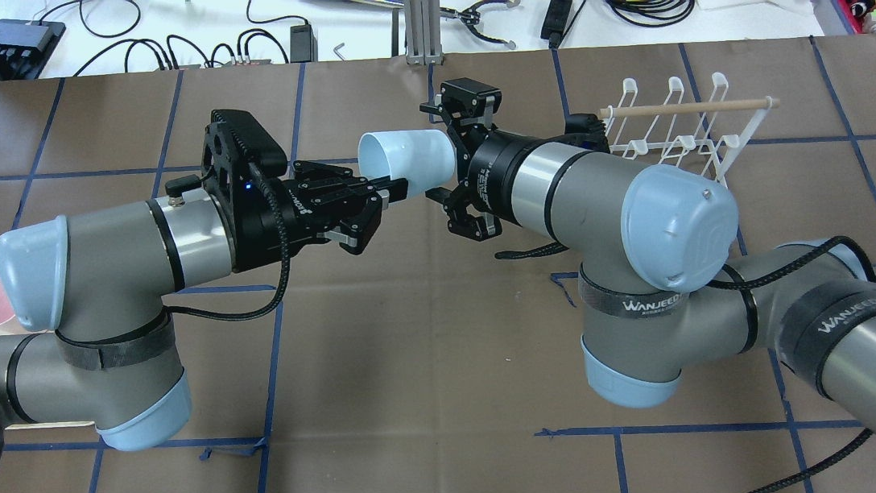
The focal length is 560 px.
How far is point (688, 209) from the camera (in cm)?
33.9
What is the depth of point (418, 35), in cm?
100.2
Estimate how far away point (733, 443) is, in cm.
76.3
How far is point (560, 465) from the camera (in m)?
0.764
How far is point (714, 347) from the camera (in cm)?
42.8
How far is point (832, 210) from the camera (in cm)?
90.1
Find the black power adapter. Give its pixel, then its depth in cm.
(303, 44), 120.5 cm
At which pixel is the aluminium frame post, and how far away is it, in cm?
(422, 35), 100.6 cm
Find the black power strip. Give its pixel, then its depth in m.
(555, 16), 1.192 m
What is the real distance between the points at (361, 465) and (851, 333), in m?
0.586
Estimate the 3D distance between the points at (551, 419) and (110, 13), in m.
1.325
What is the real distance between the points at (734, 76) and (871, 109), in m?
0.232
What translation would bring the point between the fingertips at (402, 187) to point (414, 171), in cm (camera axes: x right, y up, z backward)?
1.1, 1.6, -0.1
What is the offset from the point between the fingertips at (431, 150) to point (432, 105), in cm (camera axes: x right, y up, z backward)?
0.1, 3.5, 4.0
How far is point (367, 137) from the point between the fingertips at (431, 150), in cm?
7.0
